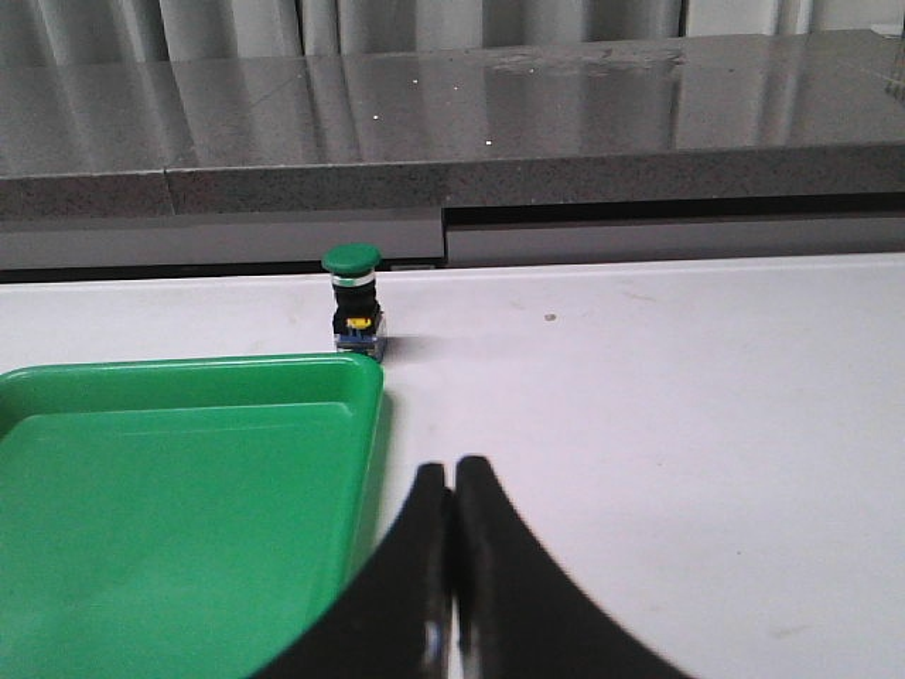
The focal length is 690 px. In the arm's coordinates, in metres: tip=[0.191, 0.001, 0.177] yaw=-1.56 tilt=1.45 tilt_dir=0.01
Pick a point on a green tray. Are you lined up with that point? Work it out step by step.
Green tray: pixel (180, 495)
Going straight down, the gripper lands: below the image
Offset right in the image ≈ -0.157 m
Offset up in the image ≈ 0.201 m
Image right, in the arm's axes = (cos(yaw), sin(yaw)) = (cos(-1.56), sin(-1.56)) = (0.011, -1.000)
Image up, in the arm's axes = (-sin(yaw), cos(yaw)) = (1.000, 0.011)
Move = offset right × image right + offset up × image up = -0.157 × (0.011, -1.000) + 0.201 × (1.000, 0.011) = (0.199, 0.159) m
Goal = tip + move = (0.191, 0.001) + (0.199, 0.159) = (0.390, 0.160) m
Distance to move = √(0.199² + 0.159²) = 0.255 m
Lined up (within 0.02 m)? 0.255 ≥ 0.02, so no
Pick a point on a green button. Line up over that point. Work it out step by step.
Green button: pixel (357, 258)
Going straight down, the gripper lands: below the image
Offset right in the image ≈ -0.068 m
Offset up in the image ≈ 0.332 m
Image right, in the arm's axes = (cos(yaw), sin(yaw)) = (cos(-1.56), sin(-1.56)) = (0.011, -1.000)
Image up, in the arm's axes = (-sin(yaw), cos(yaw)) = (1.000, 0.011)
Move = offset right × image right + offset up × image up = -0.068 × (0.011, -1.000) + 0.332 × (1.000, 0.011) = (0.331, 0.072) m
Goal = tip + move = (0.191, 0.001) + (0.331, 0.072) = (0.522, 0.073) m
Distance to move = √(0.331² + 0.072²) = 0.339 m
Lined up already (within 0.02 m)? 0.339 ≥ 0.02, so no
